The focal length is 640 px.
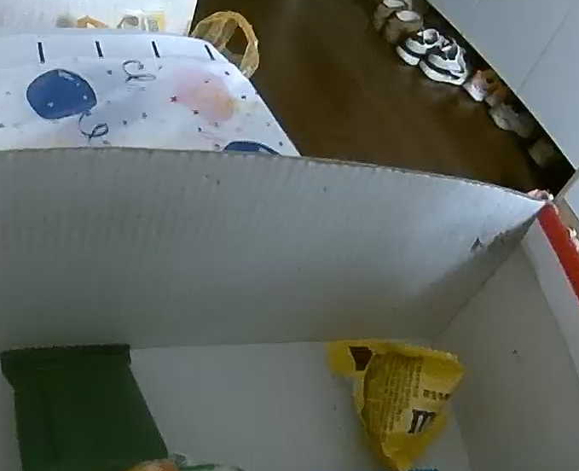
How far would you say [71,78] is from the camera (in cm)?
35.9

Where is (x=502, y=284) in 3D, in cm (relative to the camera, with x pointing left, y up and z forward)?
(-9.6, -1.7, 27.5)

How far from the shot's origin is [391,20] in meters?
2.231

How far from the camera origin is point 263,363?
27.6cm

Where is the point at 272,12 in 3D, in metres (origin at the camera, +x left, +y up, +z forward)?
(0.025, 0.786, 2.152)

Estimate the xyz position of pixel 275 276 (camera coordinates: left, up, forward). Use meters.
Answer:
(0.006, -0.016, 0.248)

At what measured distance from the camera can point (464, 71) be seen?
217.2cm

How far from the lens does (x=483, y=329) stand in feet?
0.935

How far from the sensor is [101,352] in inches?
9.65

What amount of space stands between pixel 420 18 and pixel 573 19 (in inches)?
26.32

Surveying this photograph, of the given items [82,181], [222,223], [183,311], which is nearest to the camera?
[82,181]

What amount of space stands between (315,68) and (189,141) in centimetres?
168.5

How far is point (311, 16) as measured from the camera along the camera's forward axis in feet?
7.308

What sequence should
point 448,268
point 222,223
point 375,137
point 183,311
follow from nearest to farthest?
point 222,223
point 183,311
point 448,268
point 375,137

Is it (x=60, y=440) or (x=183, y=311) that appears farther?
(x=183, y=311)

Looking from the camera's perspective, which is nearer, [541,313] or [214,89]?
[541,313]

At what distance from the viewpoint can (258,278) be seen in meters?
0.246

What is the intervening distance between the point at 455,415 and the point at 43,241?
0.208 meters

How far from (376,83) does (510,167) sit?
0.501 meters

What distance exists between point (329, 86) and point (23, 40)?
1.602 m

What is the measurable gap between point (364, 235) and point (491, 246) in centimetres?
6.5

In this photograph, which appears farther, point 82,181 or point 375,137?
point 375,137

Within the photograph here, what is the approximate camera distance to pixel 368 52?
7.141 feet
